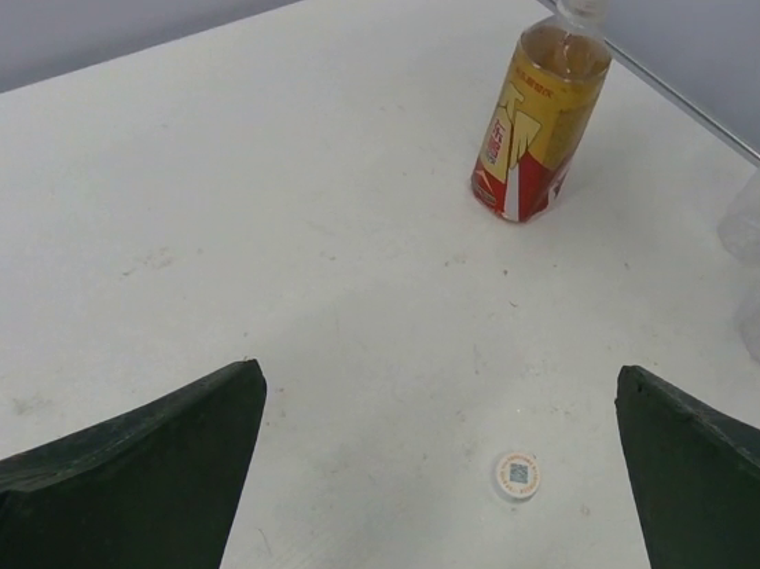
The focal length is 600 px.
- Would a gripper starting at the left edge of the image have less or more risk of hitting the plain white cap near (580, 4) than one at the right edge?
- Less
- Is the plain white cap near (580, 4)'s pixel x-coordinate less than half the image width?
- No
